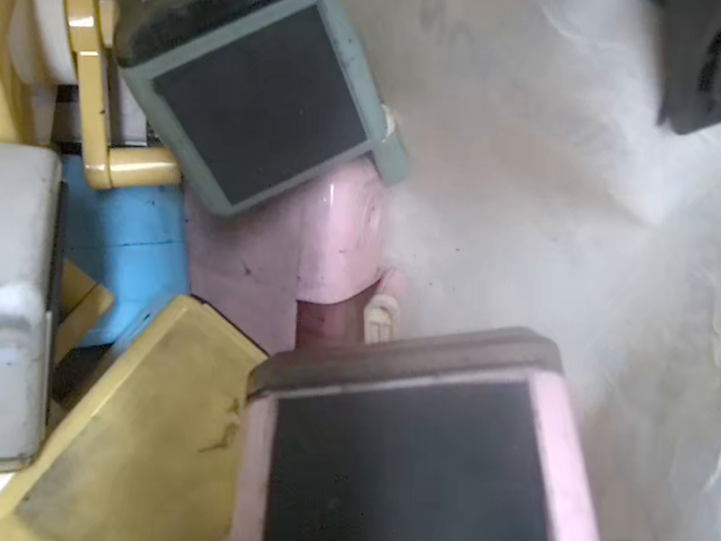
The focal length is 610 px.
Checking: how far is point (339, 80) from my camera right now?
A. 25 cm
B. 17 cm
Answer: B
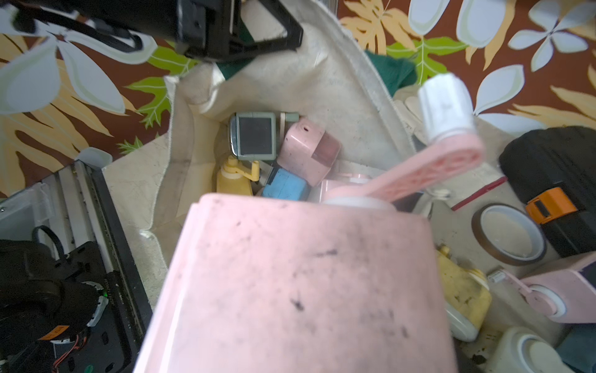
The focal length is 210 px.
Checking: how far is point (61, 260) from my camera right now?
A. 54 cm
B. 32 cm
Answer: B
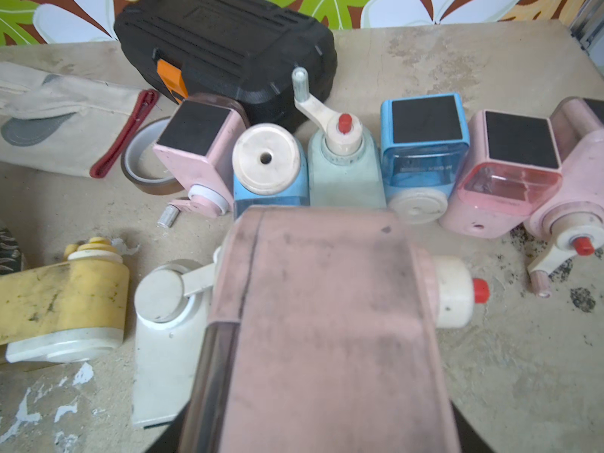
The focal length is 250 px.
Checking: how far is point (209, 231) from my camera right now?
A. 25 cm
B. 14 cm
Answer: A
